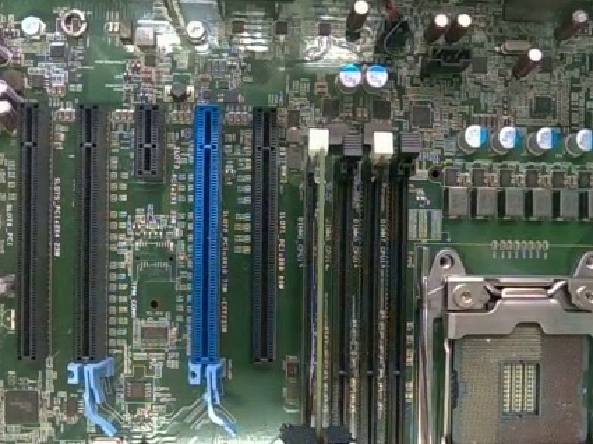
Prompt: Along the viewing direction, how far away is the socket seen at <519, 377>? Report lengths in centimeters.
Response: 19.9 centimeters

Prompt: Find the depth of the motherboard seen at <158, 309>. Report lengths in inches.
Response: 7.8 inches

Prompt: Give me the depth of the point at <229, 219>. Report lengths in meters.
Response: 0.202 meters

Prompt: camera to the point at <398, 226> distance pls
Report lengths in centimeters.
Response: 20.3 centimeters

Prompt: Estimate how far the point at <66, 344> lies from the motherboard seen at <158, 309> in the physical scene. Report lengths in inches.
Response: 1.4 inches

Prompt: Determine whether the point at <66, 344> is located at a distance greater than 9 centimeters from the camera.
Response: Yep

